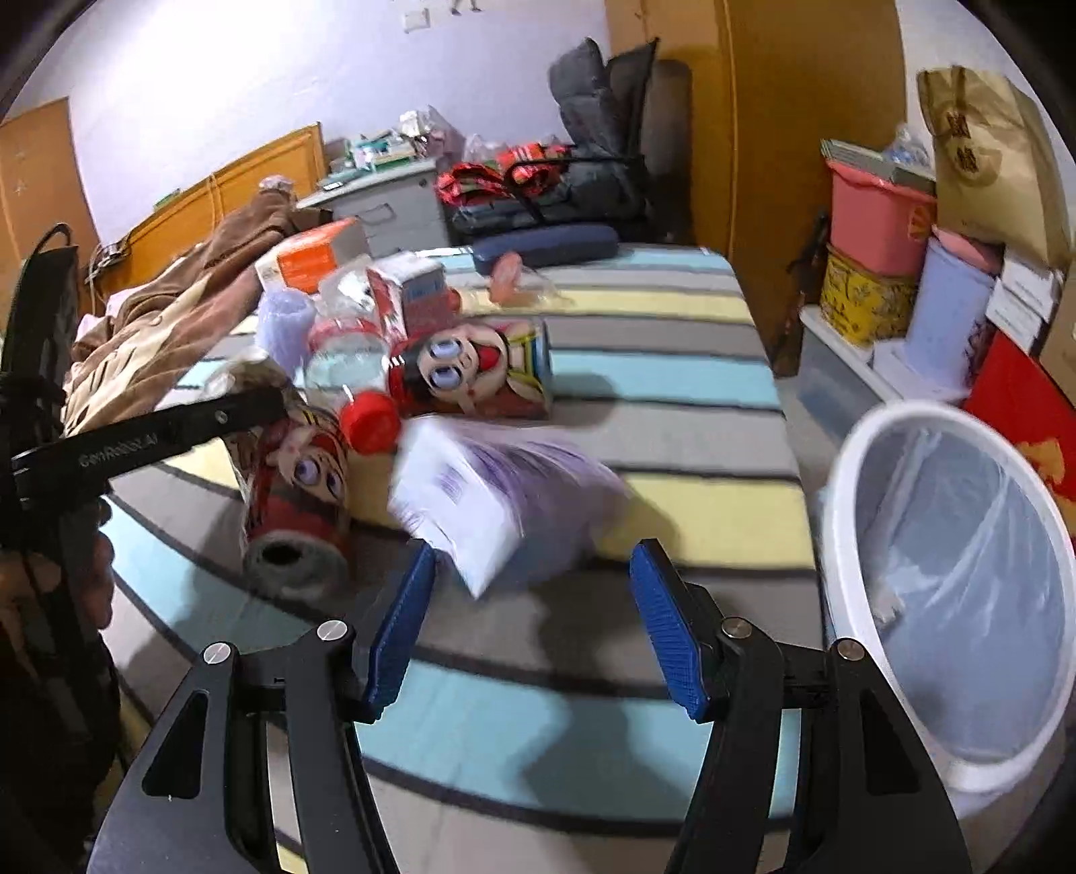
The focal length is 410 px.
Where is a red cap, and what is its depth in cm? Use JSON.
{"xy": [367, 421], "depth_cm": 18.6}
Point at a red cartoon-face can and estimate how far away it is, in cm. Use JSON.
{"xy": [478, 367], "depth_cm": 19.6}
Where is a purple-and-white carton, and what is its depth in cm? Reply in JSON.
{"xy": [498, 498], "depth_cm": 11.2}
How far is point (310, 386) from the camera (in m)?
0.197
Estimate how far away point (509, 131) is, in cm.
109.4
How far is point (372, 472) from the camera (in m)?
0.210
